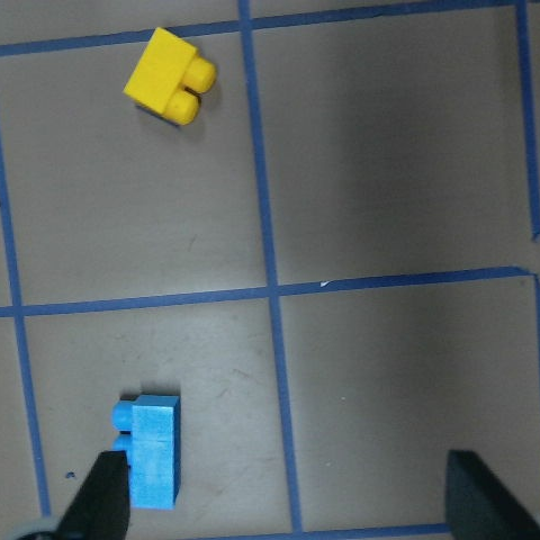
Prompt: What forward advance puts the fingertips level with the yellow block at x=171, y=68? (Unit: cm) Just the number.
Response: 30.0

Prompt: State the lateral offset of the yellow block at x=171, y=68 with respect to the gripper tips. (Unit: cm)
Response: 8.1 to the left

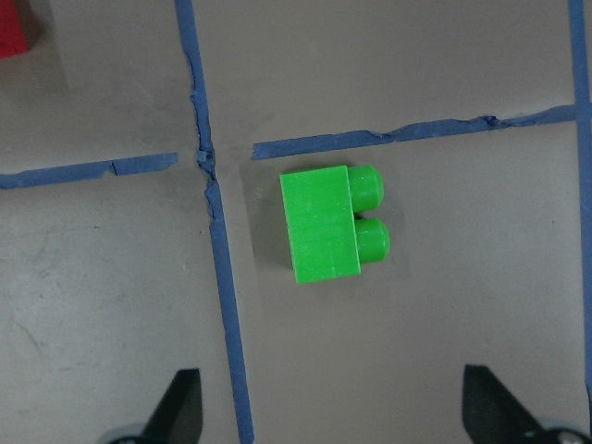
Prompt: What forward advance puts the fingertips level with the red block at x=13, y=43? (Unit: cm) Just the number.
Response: 9.4

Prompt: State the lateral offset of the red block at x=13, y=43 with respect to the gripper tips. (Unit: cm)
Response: 17.1 to the left

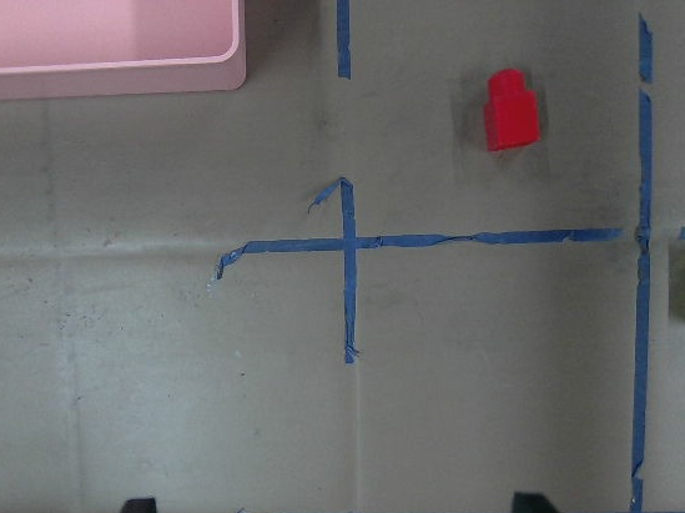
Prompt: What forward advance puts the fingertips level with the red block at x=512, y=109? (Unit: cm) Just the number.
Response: 29.9

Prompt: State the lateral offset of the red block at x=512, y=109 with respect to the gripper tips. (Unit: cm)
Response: 15.6 to the right

